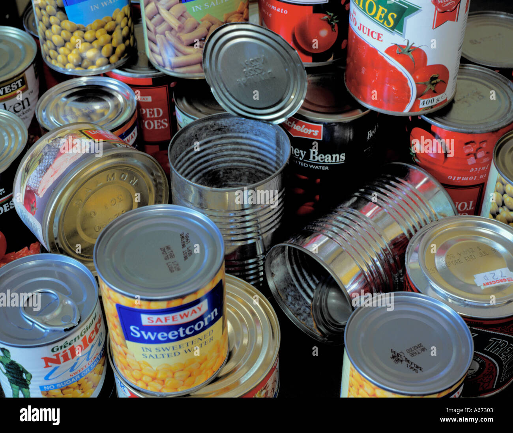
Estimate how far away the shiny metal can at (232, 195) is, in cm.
56.0
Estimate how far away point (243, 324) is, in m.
0.49
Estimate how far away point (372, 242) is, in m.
0.54
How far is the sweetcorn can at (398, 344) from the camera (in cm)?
44.7
